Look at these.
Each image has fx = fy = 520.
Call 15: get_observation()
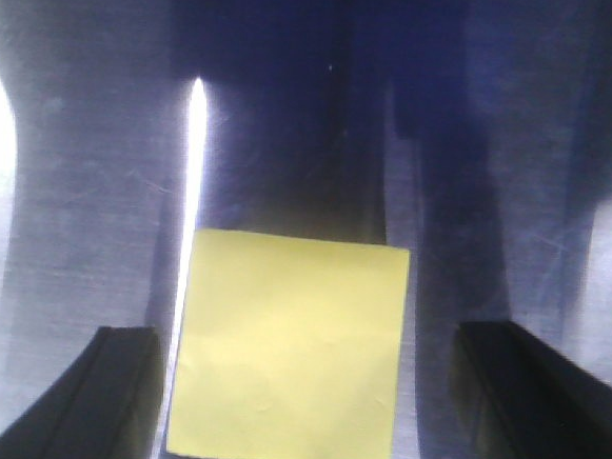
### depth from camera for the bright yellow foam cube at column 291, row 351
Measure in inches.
5.7 in

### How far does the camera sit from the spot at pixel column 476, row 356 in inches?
3.8 in

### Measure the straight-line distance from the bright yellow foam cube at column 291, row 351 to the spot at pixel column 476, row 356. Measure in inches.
2.4 in

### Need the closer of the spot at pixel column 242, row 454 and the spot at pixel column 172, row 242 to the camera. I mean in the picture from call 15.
the spot at pixel column 242, row 454

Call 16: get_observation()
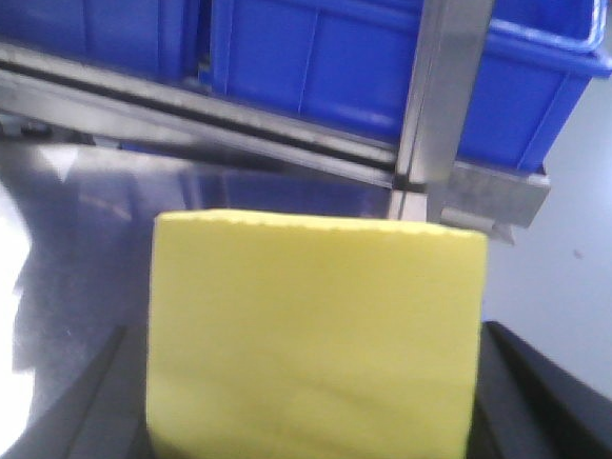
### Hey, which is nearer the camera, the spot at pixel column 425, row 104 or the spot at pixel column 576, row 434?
the spot at pixel column 576, row 434

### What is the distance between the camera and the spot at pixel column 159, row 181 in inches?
23.9 in

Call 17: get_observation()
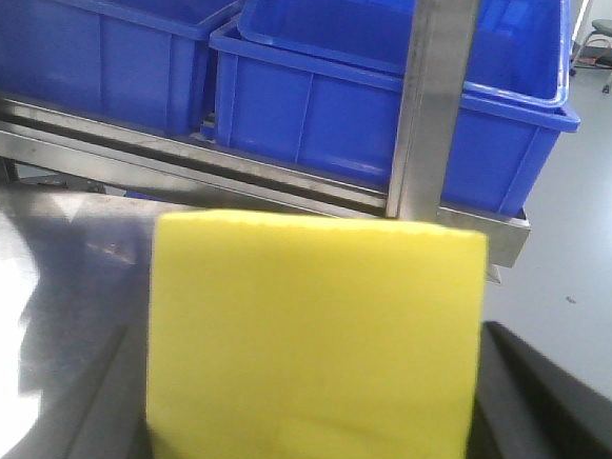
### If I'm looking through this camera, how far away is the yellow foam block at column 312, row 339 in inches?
3.3 in

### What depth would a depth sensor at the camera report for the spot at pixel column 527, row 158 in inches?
26.5 in

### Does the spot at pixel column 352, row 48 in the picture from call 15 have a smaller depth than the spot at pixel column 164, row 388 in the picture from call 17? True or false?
false

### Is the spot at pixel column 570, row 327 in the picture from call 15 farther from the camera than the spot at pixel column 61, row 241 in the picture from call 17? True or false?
false

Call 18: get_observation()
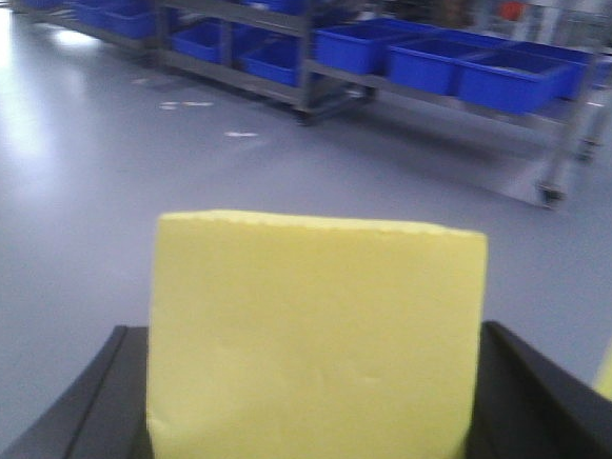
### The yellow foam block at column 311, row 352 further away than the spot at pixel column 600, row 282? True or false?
false

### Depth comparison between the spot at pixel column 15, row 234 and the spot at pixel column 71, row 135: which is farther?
the spot at pixel column 71, row 135

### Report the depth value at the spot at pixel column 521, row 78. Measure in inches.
82.4 in

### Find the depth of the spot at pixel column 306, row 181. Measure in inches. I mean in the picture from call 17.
28.0 in

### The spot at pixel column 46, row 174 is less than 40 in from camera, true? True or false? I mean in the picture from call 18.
false

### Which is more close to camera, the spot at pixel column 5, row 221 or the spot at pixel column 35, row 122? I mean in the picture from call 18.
the spot at pixel column 5, row 221

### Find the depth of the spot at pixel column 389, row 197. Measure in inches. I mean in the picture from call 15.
8.0 in

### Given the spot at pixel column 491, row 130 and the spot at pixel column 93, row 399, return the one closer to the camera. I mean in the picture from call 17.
the spot at pixel column 93, row 399

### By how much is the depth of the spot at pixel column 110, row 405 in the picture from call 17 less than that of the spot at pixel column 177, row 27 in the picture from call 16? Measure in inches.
22.5 in

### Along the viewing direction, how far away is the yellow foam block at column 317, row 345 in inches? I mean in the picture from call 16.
3.3 in

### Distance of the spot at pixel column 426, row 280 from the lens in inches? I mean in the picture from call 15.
7.9 in

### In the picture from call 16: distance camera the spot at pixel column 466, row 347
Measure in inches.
3.3 in

